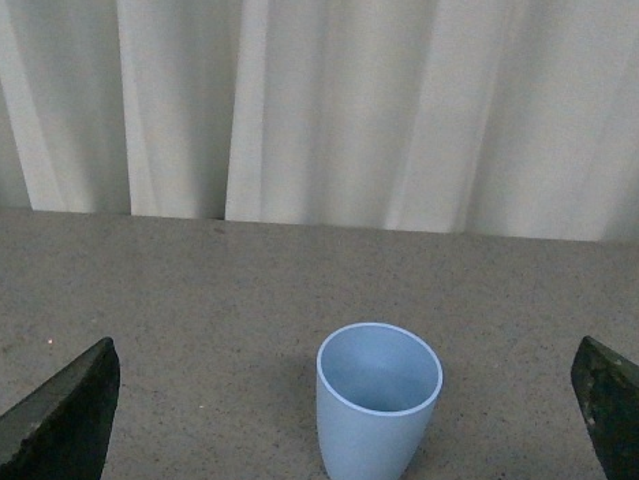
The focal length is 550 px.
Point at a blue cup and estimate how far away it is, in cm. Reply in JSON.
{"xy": [378, 372], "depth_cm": 39.5}
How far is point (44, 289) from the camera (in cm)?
57.9
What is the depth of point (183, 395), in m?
0.46
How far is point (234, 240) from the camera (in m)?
0.67
